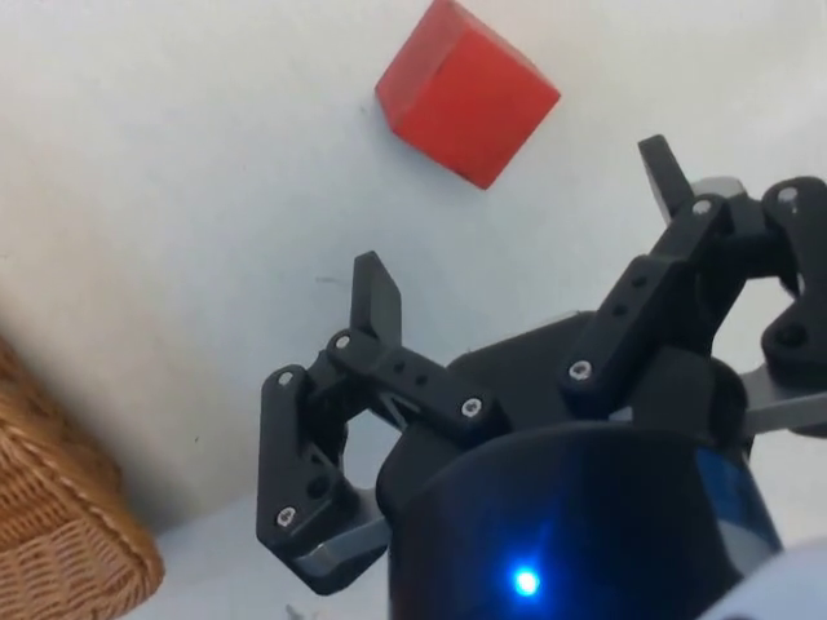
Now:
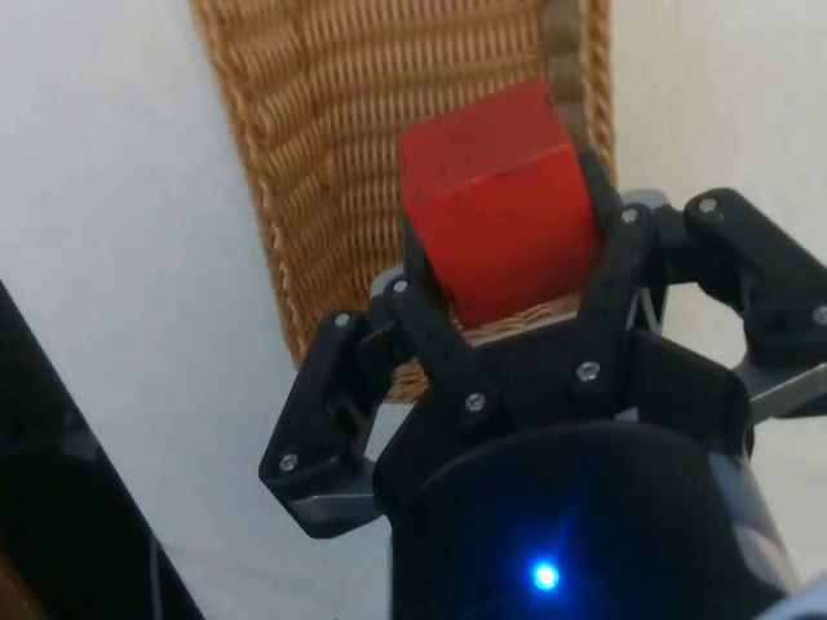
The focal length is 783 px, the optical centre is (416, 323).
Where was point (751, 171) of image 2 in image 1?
[229, 317]
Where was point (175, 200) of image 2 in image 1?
out of view
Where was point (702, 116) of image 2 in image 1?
[143, 288]
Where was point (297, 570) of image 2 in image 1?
out of view
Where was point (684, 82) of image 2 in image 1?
[99, 264]
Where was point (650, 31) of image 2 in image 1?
[27, 232]
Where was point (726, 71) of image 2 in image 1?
[136, 242]
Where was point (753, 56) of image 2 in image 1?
[154, 220]
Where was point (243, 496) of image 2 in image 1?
out of view
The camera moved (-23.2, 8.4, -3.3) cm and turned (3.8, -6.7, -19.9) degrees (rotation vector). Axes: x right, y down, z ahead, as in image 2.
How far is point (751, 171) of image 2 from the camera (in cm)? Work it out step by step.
Match in image 1: (229, 317)
Lens distortion: small
Without the rotation = (229, 317) rotated by (-3.8, 6.7, 19.9) degrees = (326, 321)
Disparity in x = 326 - 751 = -425 px
Pixels from centre = 326 - 416 = -90 px
Depth = (focal length · move right - pixels from centre · move ahead) / disparity = (783 · (-23.2) - (-90) · (-3.3)) / (-425) = (-18165.6 - 297) / (-425) = -18462.6 / (-425) = 43.4 cm
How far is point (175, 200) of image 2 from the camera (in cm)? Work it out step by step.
Match in image 1: out of view, so can't triangulate
Depth ≈ 49.2 cm
